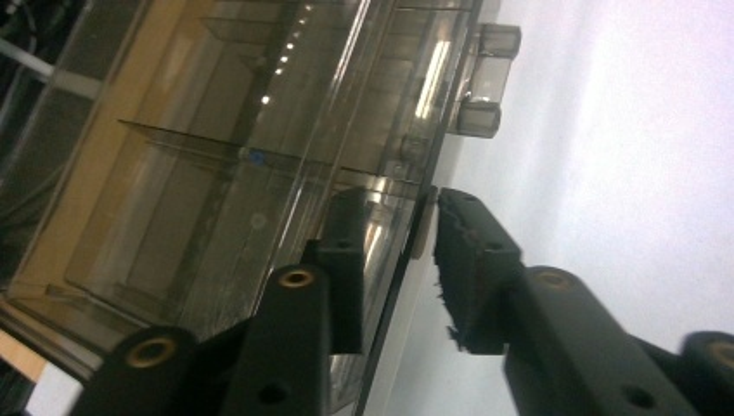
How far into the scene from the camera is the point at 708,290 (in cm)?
15.2

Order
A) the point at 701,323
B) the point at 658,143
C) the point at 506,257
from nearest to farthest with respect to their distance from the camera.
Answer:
the point at 506,257 < the point at 701,323 < the point at 658,143

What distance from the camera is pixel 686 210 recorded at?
0.16m

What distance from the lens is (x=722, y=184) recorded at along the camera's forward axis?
0.524 feet

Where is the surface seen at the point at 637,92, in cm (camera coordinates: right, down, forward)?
(13.0, -5.5, 17.8)

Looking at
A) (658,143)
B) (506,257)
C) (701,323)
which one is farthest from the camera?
(658,143)

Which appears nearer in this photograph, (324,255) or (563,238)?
(324,255)

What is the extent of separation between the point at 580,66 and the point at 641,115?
37 millimetres

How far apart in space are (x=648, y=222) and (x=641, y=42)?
91 mm

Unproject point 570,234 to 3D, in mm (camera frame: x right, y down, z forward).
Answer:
(93, 12, 172)

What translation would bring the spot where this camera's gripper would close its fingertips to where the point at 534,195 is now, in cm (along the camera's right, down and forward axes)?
(7.1, -1.4, 6.7)

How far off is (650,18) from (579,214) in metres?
0.11

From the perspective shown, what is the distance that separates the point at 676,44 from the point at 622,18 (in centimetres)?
2.8

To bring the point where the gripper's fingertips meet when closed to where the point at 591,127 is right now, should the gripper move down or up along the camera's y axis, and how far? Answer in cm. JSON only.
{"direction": "up", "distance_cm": 4.7}

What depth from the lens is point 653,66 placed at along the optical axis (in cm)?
17.9

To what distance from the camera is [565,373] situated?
53mm

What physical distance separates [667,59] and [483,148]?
0.307 ft

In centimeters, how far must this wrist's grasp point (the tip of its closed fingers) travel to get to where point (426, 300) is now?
8.2

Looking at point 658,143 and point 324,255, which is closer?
point 324,255

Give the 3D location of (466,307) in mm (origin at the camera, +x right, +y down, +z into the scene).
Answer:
(21, 21, 79)

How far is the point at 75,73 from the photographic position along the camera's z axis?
0.16 metres

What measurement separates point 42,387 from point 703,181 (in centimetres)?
37.0

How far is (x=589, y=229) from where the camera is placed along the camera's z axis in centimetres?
17.0

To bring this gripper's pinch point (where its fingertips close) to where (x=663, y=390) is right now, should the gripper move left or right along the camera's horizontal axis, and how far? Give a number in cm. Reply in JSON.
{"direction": "right", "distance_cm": 2.8}

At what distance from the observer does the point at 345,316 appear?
0.08 metres

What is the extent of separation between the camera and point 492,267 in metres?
0.07
